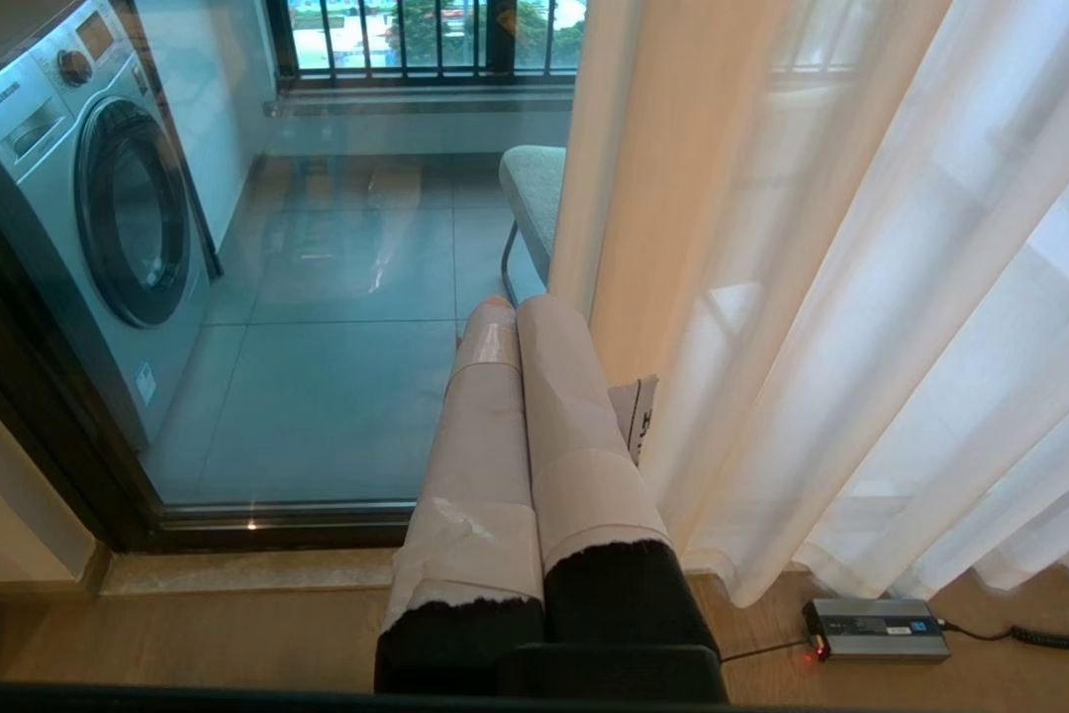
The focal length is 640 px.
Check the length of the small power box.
0.234 m

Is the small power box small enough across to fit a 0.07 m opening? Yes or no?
no

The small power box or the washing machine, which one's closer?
the washing machine

